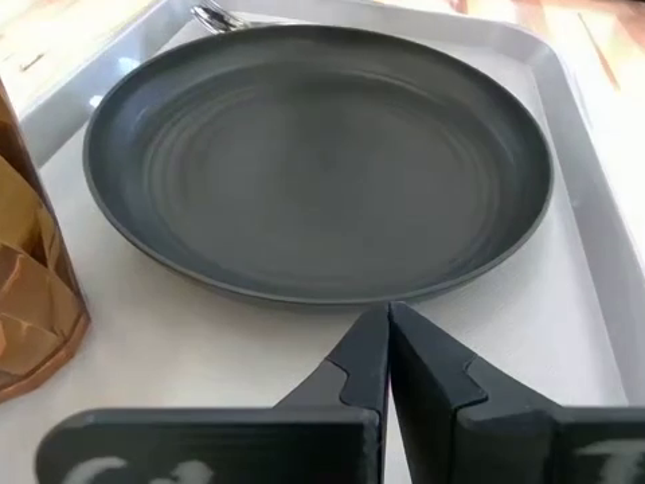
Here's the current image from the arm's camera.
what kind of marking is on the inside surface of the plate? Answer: faint concentric rings
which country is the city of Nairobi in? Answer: Kenya
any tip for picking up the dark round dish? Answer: Grip it by the raised rim and keep it level as you lift.
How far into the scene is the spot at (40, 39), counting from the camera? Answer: Somewhere near 37.0 centimetres.
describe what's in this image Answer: A dark grey round plate sits on a pale tray with a shiny metal utensil partly hidden behind it, a brown faceted object at the left and black gripper fingers in front.
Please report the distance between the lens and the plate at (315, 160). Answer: 26.9 centimetres or so.
